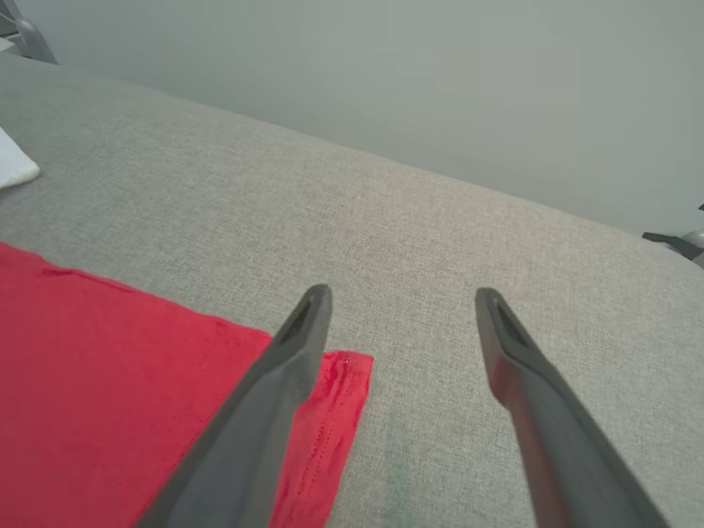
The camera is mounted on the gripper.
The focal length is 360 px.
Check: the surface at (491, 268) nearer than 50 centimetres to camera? yes
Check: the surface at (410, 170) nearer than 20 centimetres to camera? no
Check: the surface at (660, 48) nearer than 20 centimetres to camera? no
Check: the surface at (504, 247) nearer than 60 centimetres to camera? yes
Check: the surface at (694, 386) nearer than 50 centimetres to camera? yes
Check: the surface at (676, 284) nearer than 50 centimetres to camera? yes
